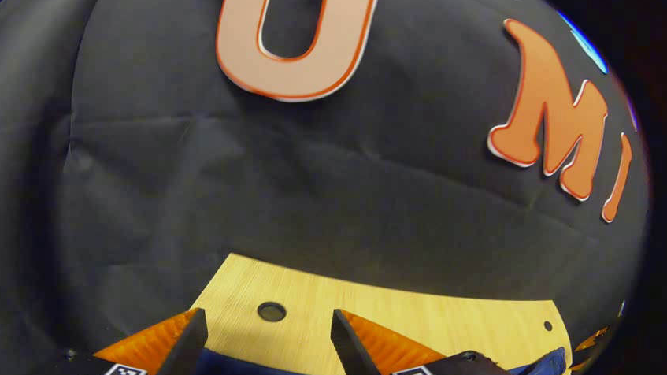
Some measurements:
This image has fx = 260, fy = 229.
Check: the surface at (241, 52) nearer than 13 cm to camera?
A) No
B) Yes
A
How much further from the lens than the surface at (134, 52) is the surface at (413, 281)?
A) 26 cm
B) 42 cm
A
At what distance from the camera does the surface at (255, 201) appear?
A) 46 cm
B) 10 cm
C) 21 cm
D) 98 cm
A
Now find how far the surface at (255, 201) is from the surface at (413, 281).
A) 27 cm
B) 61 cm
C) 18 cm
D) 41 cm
D
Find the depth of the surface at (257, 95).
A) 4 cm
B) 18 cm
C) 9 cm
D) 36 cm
D
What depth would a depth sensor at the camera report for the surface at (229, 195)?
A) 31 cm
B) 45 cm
B
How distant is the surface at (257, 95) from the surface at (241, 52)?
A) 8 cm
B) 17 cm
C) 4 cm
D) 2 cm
A
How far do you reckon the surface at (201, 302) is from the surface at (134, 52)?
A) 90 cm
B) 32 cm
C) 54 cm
C
